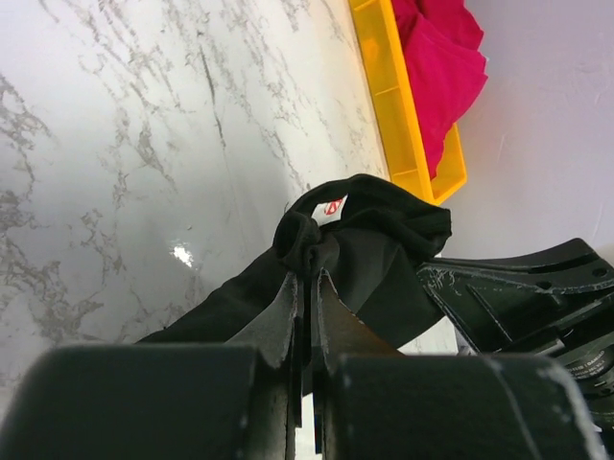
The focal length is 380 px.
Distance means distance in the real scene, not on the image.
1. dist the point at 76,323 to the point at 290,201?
22.1 cm
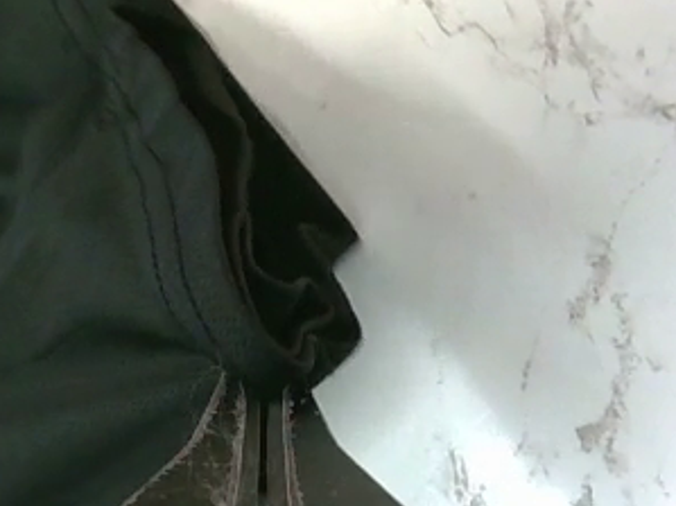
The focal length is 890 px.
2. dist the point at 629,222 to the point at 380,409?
6.4 cm
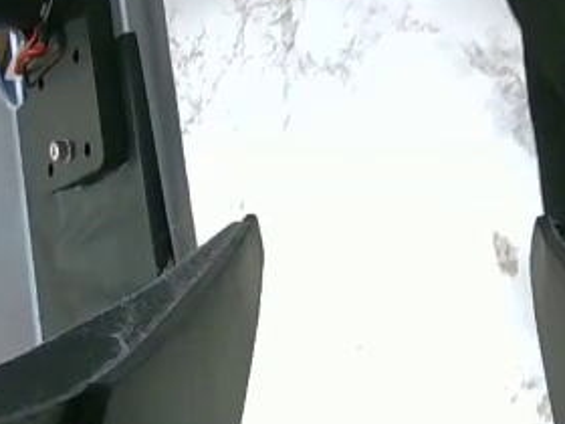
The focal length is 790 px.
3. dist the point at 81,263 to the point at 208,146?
11.1 cm
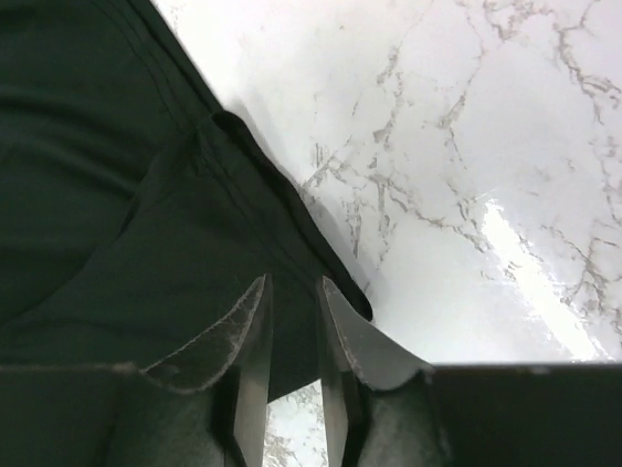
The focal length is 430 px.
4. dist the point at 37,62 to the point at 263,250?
17.4 cm
